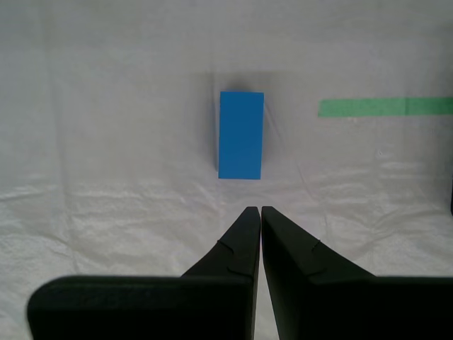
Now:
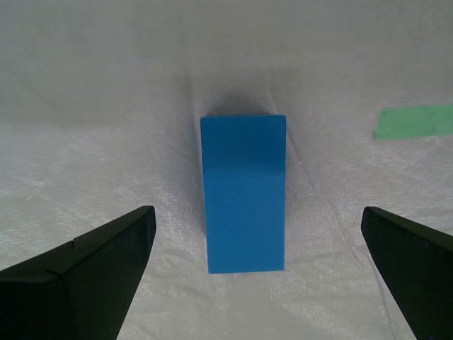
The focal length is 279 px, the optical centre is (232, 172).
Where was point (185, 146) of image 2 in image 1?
[208, 112]
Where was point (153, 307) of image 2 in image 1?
[178, 215]
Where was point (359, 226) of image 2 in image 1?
[309, 169]
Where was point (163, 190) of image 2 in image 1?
[192, 138]
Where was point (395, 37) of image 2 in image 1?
[330, 59]
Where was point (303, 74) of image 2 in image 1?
[278, 76]
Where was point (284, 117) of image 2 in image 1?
[262, 93]
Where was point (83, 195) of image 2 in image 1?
[145, 138]
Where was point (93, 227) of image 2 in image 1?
[147, 158]
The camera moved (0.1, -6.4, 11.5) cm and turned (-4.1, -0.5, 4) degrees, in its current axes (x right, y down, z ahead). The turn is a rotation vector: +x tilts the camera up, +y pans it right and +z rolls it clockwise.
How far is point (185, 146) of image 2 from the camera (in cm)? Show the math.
Match in image 1: (208, 112)
Lens distortion: small
With the camera's turn undone = (208, 112) rotated by (4.1, 0.5, -4) degrees = (205, 93)
Parallax in y = 93 - 146 = -53 px
Pixels from centre = 93 - 172 = -79 px
Depth = (focal length * move down - pixels from centre * move ahead) / parallax = (279 * (-6.4) - (-79) * 11.5) / (-53) = (-1785.6 - (-908.5)) / (-53) = -877.1 / (-53) = 16.5 cm
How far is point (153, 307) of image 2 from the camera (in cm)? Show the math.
Match in image 1: (178, 215)
Lens distortion: small
With the camera's turn undone = (178, 215) rotated by (4.1, 0.5, -4) degrees = (183, 198)
Parallax in y = 198 - 307 = -109 px
Pixels from centre = 198 - 172 = 26 px
Depth = (focal length * move down - pixels from centre * move ahead) / parallax = (279 * (-6.4) - 26 * 11.5) / (-109) = (-1785.6 - 299) / (-109) = -2084.6 / (-109) = 19.1 cm
